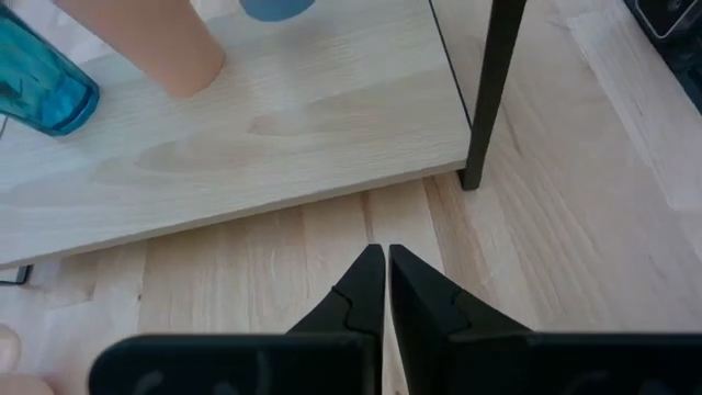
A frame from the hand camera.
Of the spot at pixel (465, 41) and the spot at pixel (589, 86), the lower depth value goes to the spot at pixel (589, 86).
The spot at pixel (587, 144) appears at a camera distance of 24.2 cm.
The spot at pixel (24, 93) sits 26.7 cm from the camera.
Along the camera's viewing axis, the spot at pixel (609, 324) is 20.1 cm out.
